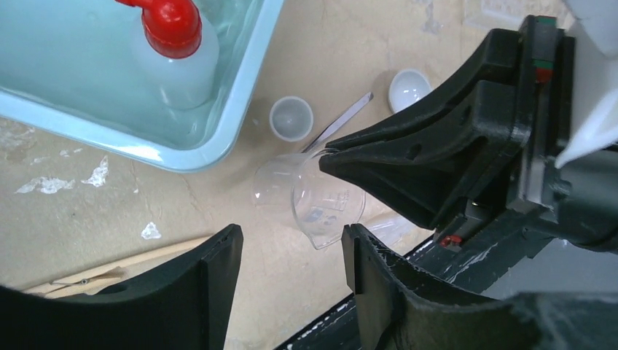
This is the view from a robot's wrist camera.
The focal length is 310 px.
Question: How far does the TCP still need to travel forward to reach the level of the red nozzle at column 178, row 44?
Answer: Roughly 4.0 inches ahead of the tips.

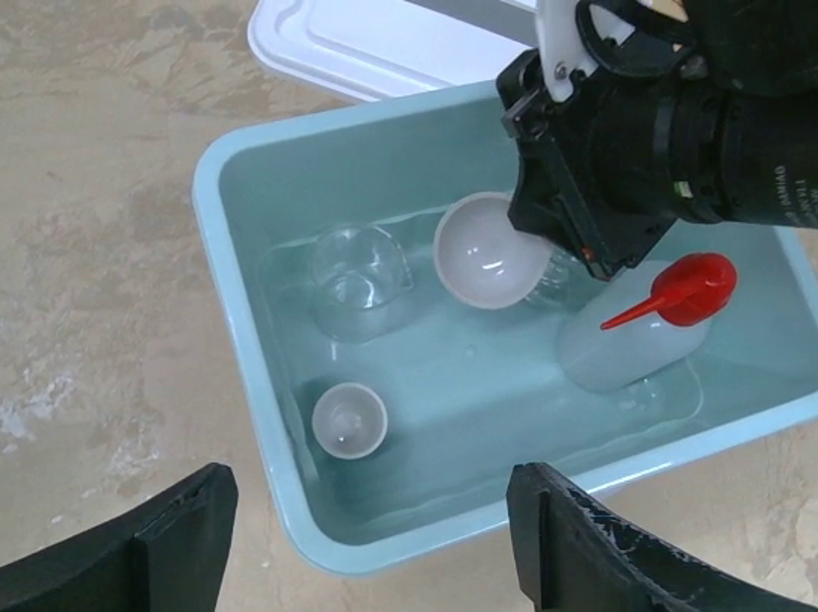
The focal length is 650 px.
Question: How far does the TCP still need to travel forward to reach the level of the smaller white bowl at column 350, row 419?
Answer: Roughly 6.3 inches ahead of the tips.

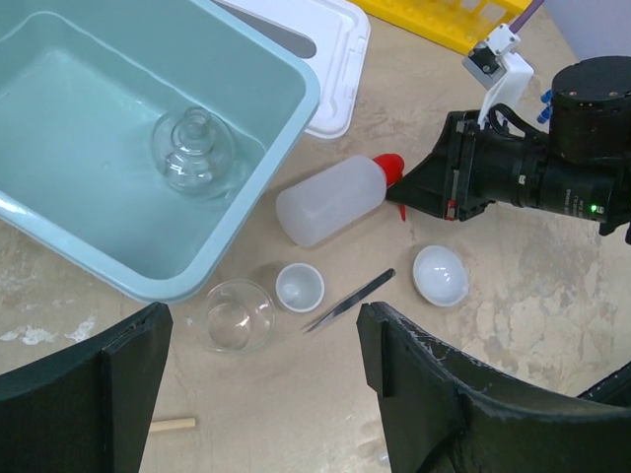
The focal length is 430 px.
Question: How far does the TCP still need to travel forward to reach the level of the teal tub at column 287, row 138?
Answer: Roughly 6.7 inches ahead of the tips.

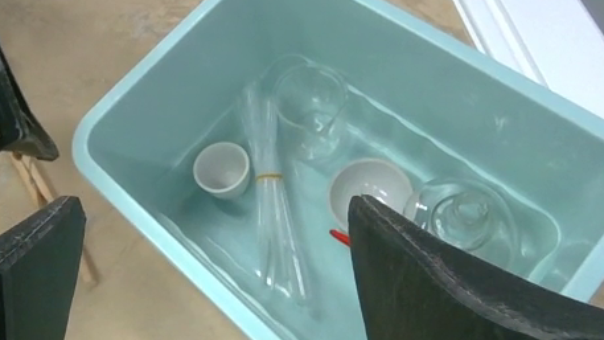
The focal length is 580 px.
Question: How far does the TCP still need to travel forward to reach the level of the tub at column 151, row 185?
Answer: Roughly 7.1 inches ahead of the tips.

